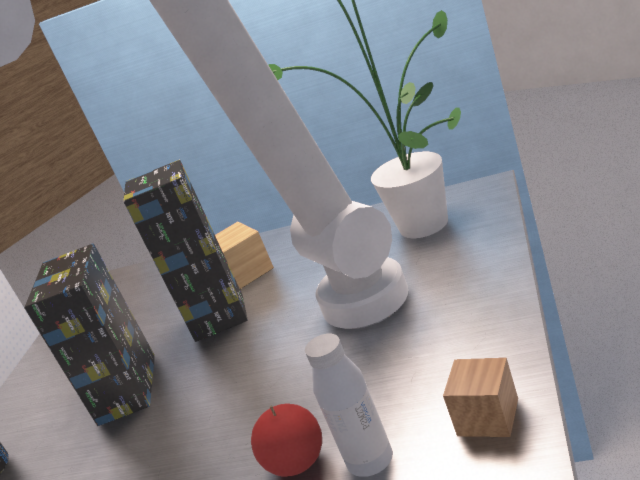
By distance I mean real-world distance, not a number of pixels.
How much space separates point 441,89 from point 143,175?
59.3cm

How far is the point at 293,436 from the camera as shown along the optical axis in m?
0.67

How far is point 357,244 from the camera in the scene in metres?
0.83

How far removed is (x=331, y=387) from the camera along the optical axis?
2.074 feet

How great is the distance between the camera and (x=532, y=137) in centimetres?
318.9

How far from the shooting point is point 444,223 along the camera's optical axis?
1007mm

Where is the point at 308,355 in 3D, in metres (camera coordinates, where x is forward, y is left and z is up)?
(0.629, 0.009, -0.093)

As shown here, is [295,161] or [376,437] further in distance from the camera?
[295,161]

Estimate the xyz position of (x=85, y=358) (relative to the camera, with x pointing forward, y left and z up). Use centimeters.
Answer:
(84.1, 25.4, -12.8)

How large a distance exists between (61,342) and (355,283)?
323 mm

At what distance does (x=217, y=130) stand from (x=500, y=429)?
89.9 centimetres

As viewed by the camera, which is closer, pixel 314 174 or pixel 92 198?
pixel 314 174

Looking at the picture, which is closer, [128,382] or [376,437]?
[376,437]

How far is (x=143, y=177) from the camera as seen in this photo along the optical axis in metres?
0.93

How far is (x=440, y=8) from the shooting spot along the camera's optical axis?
125.0 cm

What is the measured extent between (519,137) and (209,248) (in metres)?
2.54

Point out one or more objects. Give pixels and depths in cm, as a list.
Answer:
- box (92, 334): 83.1 cm

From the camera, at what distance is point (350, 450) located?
26.02 inches
